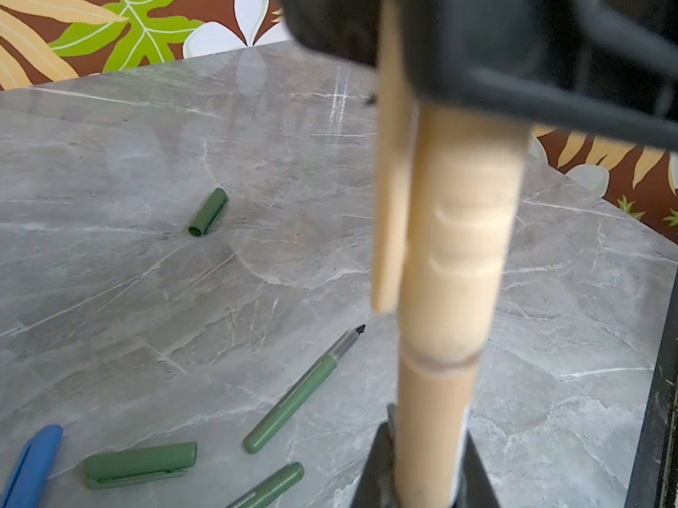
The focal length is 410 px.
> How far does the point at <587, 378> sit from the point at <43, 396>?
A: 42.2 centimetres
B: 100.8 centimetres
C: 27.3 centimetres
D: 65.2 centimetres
A
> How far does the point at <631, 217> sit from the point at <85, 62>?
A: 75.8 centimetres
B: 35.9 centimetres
A
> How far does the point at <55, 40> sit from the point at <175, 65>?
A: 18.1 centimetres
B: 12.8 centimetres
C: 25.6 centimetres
B
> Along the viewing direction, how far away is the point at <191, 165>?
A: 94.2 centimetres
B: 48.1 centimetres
B
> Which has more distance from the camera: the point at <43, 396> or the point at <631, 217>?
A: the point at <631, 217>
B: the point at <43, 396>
A
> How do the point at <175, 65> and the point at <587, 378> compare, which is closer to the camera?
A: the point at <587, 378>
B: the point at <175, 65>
A
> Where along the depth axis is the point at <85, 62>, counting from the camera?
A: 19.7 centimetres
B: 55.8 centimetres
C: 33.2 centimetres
B
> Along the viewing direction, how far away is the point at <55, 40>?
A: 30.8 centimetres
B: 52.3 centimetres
B
